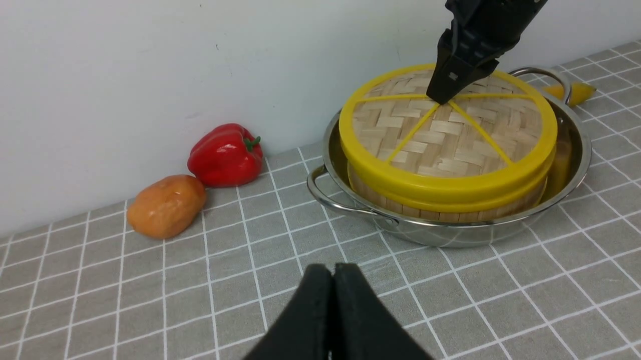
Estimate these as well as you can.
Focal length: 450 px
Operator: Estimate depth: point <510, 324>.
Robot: 389 mm
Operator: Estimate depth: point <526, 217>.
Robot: 395 mm
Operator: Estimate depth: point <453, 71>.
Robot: 419 mm
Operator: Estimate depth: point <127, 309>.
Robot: 458 mm
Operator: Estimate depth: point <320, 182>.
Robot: 563 mm
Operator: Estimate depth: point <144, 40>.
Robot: 487 mm
